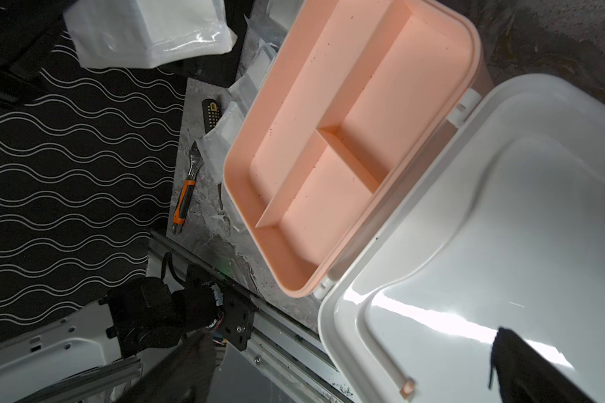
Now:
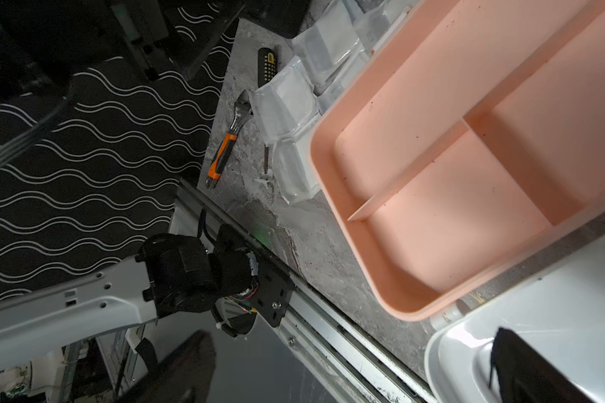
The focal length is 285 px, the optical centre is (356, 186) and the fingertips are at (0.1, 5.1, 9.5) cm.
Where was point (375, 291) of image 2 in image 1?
[278, 281]
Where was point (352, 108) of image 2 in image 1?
[255, 137]
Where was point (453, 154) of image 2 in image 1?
[325, 158]
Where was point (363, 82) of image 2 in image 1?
[255, 115]
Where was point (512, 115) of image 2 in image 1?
[356, 120]
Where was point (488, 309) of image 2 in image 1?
[355, 271]
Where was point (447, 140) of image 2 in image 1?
[317, 148]
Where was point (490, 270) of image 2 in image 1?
[342, 238]
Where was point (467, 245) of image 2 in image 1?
[339, 227]
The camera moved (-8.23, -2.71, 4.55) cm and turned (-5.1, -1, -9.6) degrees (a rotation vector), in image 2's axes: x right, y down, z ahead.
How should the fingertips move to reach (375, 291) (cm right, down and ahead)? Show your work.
In image 1: (278, 281)
Lens distortion: small
Without the rotation = (278, 281) rotated by (5.1, 1, 9.6) degrees = (273, 240)
Disparity in x = 273 - 375 = -102 px
Pixels from centre = 273 - 356 = -83 px
Depth = (focal length · move right - pixels from centre · move ahead) / disparity = (285 · (-8.23) - (-83) · 4.55) / (-102) = (-2345.55 - (-377.65)) / (-102) = -1967.9 / (-102) = 19.3 cm
Right of the camera ≈ 1.3 cm
Down from the camera ≈ 6.7 cm
Offset = (right, down, depth) - fingertips = (1.3, 6.7, 19.3) - (0.1, 5.1, 9.5) = (1.2, 1.6, 9.8) cm
Between the fingers? no
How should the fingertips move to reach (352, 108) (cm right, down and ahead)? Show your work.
In image 1: (255, 137)
Lens distortion: small
Without the rotation = (255, 137) rotated by (5.1, 1, 9.6) degrees = (270, 95)
Disparity in x = 270 - 352 = -82 px
Pixels from centre = 270 - 356 = -86 px
Depth = (focal length · move right - pixels from centre · move ahead) / disparity = (285 · (-8.23) - (-86) · 4.55) / (-82) = (-2345.55 - (-391.3)) / (-82) = -1954.25 / (-82) = 23.8 cm
Right of the camera ≈ -0.4 cm
Down from the camera ≈ -6.1 cm
Offset = (right, down, depth) - fingertips = (-0.4, -6.1, 23.8) - (0.1, 5.1, 9.5) = (-0.5, -11.2, 14.3) cm
Between the fingers? no
